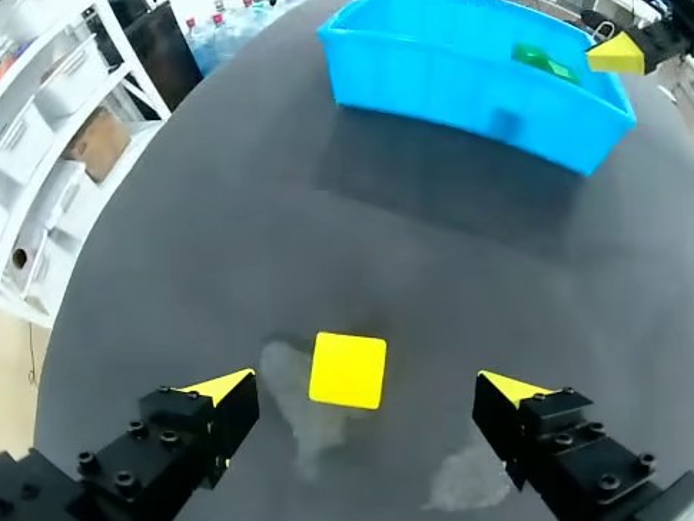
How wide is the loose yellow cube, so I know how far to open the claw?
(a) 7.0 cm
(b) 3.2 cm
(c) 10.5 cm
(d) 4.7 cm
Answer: b
